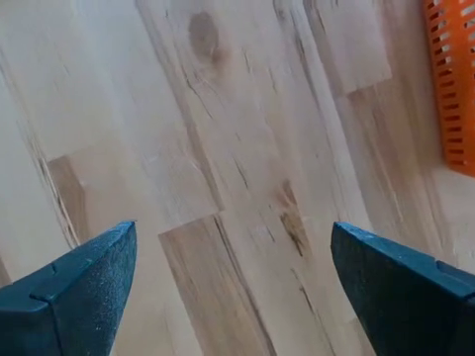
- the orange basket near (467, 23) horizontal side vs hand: right
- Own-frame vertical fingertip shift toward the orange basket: up
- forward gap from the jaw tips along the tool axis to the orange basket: 3.9 in
